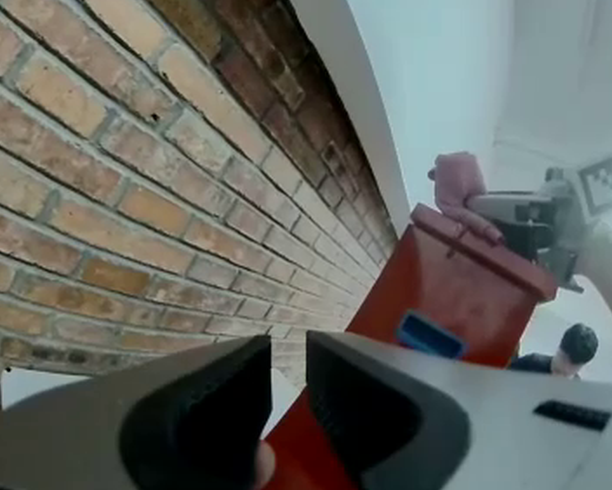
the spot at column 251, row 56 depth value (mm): 323
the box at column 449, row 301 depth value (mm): 291
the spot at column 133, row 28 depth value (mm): 198
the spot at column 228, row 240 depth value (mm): 477
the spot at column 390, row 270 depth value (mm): 332
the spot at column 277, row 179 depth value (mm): 494
